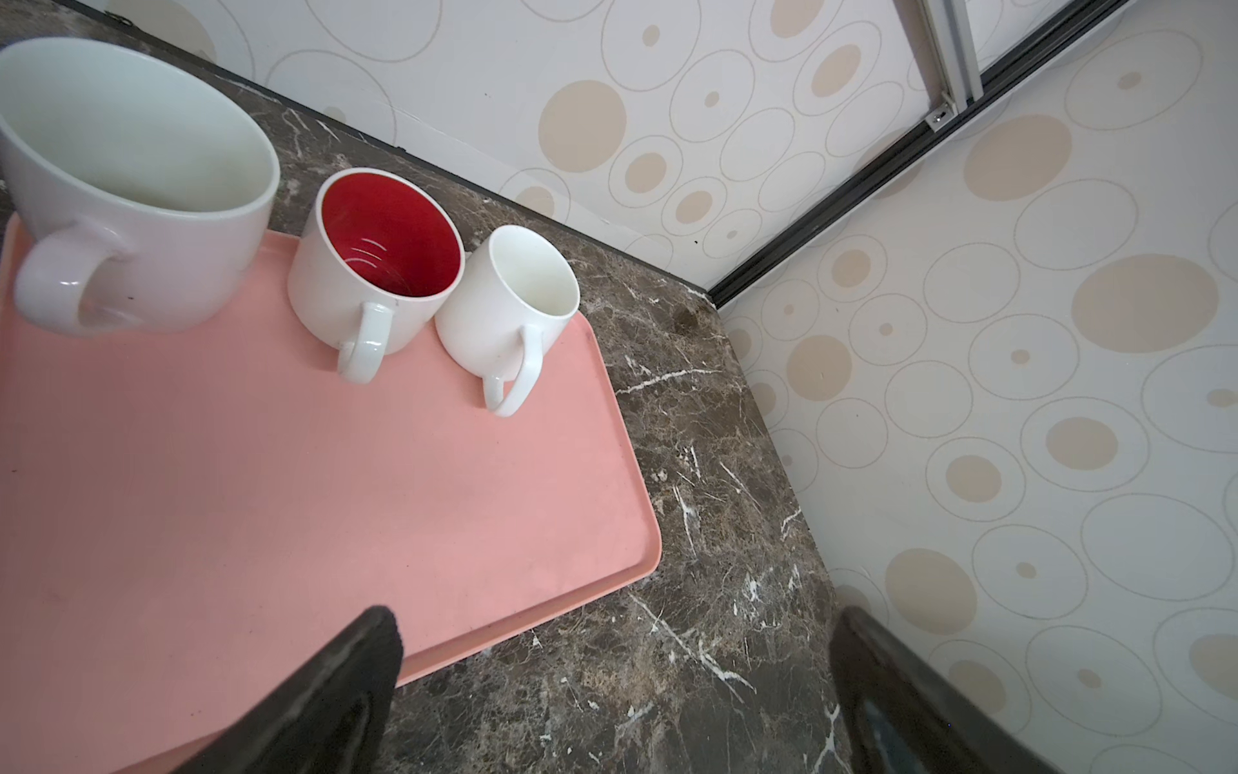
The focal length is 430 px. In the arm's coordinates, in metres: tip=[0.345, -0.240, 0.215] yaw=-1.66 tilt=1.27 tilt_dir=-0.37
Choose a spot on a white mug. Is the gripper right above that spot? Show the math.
White mug: pixel (139, 162)
Going straight down, the gripper lands at: (333, 717)
Gap right in the picture ≈ -0.172 m
Gap up in the picture ≈ 0.185 m
Picture right, in the arm's axes = (cos(yaw), sin(yaw)) = (cos(-1.66), sin(-1.66)) = (-0.089, -0.996)
Picture up, in the arm's axes = (-sin(yaw), cos(yaw)) = (0.996, -0.089)
Move = gap right × picture right + gap up × picture up = -0.172 × (-0.089, -0.996) + 0.185 × (0.996, -0.089) = (0.200, 0.155) m
Goal = tip + move = (0.345, -0.240) + (0.200, 0.155) = (0.545, -0.085) m
Distance to move = √(0.200² + 0.155²) = 0.253 m
Lined up (within 0.02 m)? 0.253 ≥ 0.02, so no
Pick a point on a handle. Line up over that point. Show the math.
Handle: pixel (363, 353)
Going straight down, the gripper lands at: (333, 717)
Gap right in the picture ≈ -0.056 m, ignoring height (the point only appears right of the landing spot because of the viewpoint)
Gap up in the picture ≈ 0.149 m
Picture right, in the arm's axes = (cos(yaw), sin(yaw)) = (cos(-1.66), sin(-1.66)) = (-0.089, -0.996)
Picture up, in the arm's axes = (-sin(yaw), cos(yaw)) = (0.996, -0.089)
Move = gap right × picture right + gap up × picture up = -0.056 × (-0.089, -0.996) + 0.149 × (0.996, -0.089) = (0.153, 0.043) m
Goal = tip + move = (0.345, -0.240) + (0.153, 0.043) = (0.498, -0.197) m
Distance to move = √(0.153² + 0.043²) = 0.159 m
Lined up to begin with (within 0.02 m)? 0.159 ≥ 0.02, so no
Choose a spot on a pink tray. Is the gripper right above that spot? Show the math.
Pink tray: pixel (229, 498)
Going straight down, the gripper lands at: (333, 717)
Gap right in the picture ≈ -0.079 m
Gap up in the picture ≈ 0.080 m
Picture right, in the arm's axes = (cos(yaw), sin(yaw)) = (cos(-1.66), sin(-1.66)) = (-0.089, -0.996)
Picture up, in the arm's axes = (-sin(yaw), cos(yaw)) = (0.996, -0.089)
Move = gap right × picture right + gap up × picture up = -0.079 × (-0.089, -0.996) + 0.080 × (0.996, -0.089) = (0.087, 0.072) m
Goal = tip + move = (0.345, -0.240) + (0.087, 0.072) = (0.432, -0.168) m
Distance to move = √(0.087² + 0.072²) = 0.113 m
Lined up (within 0.02 m)? 0.113 ≥ 0.02, so no
